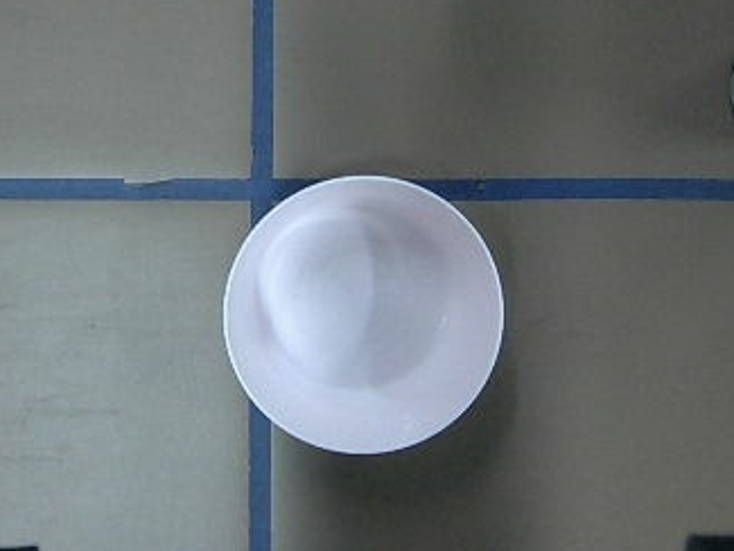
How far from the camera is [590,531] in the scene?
20.51 inches

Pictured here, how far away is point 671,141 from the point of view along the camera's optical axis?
498 mm

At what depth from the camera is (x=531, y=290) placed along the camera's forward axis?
0.502 meters

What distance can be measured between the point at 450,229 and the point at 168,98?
0.143 meters

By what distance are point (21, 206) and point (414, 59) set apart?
19.5cm

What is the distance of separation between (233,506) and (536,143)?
0.732 feet

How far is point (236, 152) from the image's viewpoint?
0.481 m

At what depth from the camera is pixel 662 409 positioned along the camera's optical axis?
515 millimetres

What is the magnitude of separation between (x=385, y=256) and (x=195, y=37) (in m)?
0.134

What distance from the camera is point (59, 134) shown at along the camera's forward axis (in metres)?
0.473

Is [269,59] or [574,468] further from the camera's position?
[574,468]

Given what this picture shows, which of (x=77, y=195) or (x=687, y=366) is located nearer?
(x=77, y=195)

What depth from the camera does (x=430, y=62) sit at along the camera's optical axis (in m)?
0.482

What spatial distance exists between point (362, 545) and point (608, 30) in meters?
0.268

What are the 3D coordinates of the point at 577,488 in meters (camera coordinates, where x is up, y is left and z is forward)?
(-0.100, -0.099, 0.517)

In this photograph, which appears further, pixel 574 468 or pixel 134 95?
pixel 574 468

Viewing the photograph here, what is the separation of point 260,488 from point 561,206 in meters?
0.194

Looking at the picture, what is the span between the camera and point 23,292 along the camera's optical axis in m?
0.482

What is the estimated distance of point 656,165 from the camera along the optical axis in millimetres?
499

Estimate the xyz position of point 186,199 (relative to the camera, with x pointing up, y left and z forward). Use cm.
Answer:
(3.5, 8.4, 48.2)

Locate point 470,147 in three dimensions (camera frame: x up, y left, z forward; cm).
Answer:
(6.0, -4.8, 49.0)
